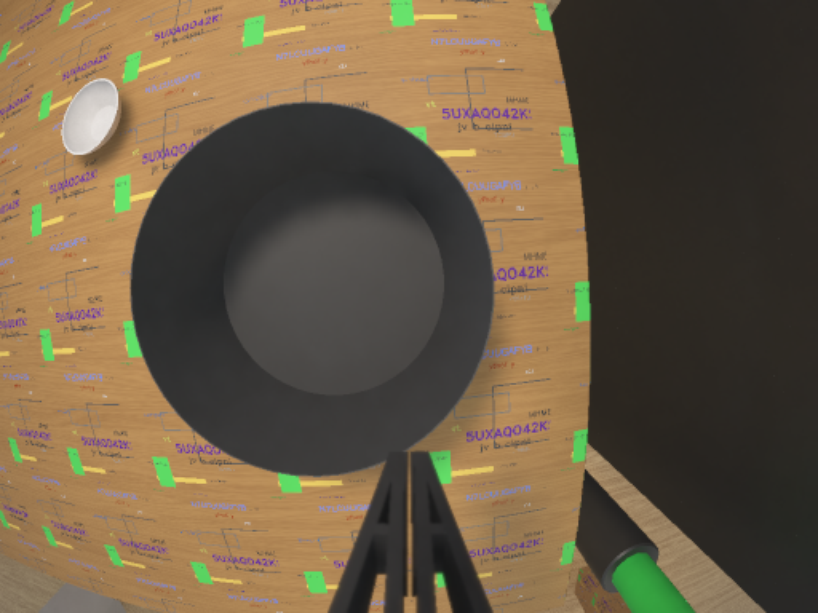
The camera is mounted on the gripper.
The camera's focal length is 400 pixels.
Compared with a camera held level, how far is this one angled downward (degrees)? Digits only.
84

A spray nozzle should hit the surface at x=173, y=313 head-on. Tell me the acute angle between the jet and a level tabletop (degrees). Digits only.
4

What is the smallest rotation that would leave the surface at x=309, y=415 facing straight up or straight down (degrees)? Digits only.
83

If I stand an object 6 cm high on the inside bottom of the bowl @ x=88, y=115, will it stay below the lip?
No.

